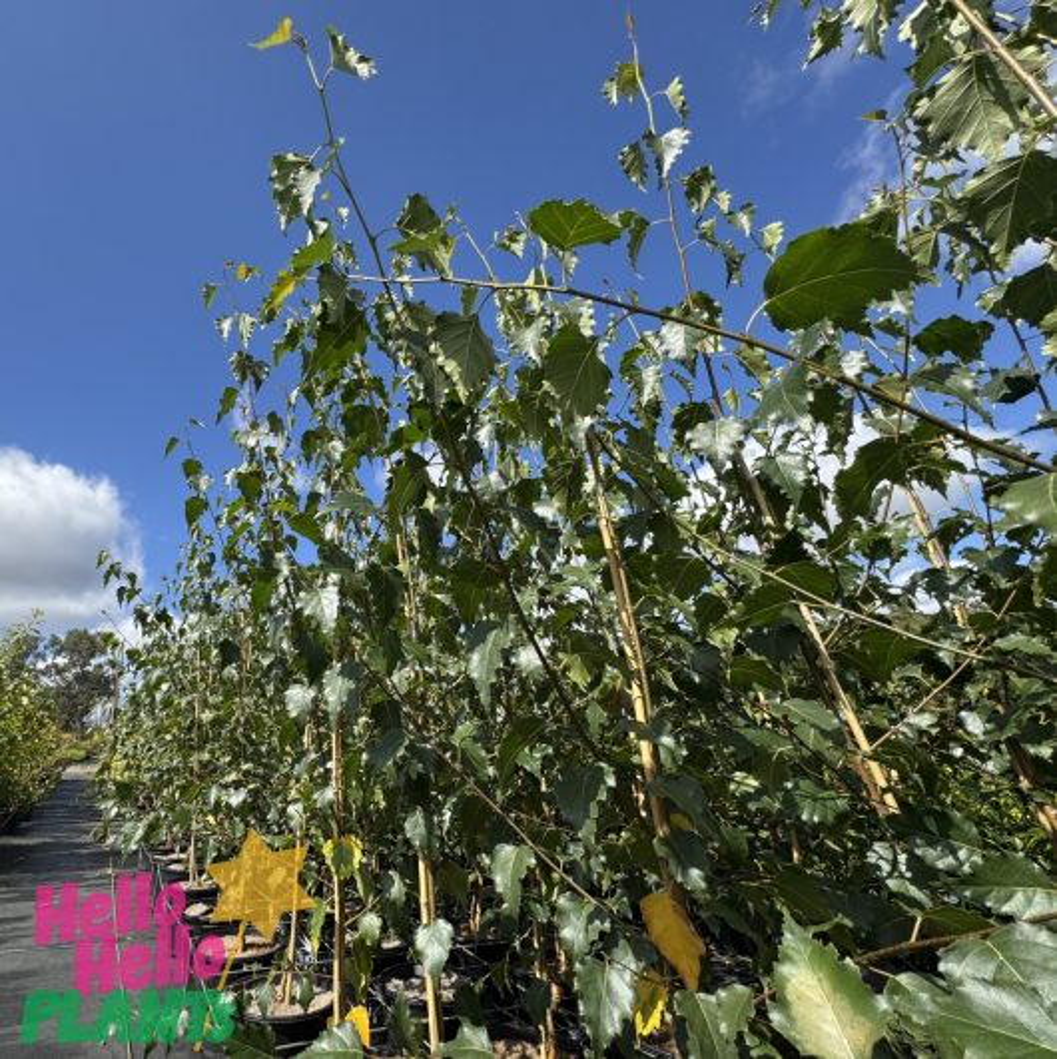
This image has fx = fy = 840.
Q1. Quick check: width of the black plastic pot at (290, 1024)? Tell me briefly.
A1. Close to 1.0 feet.

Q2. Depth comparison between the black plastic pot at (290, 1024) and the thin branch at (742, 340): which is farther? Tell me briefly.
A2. That would be the black plastic pot.

